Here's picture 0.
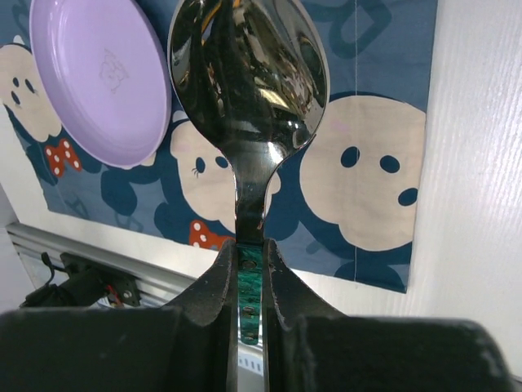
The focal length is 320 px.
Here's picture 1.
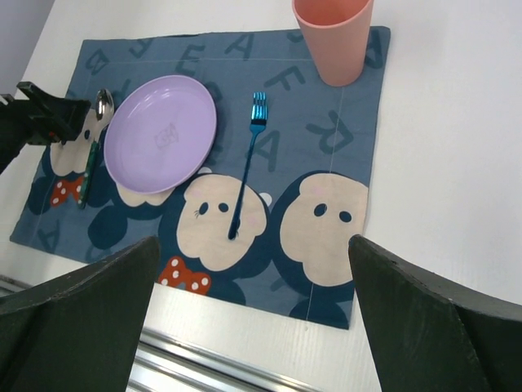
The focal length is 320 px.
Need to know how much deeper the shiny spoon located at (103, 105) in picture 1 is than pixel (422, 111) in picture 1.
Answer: 15.3 centimetres
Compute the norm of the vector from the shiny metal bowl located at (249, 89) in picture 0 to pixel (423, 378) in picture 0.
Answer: 10.1 centimetres
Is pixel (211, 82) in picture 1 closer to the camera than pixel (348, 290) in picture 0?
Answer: no
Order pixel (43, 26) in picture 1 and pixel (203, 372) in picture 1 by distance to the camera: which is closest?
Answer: pixel (203, 372) in picture 1
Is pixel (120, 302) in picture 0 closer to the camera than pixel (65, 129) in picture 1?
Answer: no
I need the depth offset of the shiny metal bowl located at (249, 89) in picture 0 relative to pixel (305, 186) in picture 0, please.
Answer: -19.0 centimetres
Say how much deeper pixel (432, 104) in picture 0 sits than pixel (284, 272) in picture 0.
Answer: 12.6 centimetres
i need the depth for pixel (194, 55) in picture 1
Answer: 54.1 centimetres
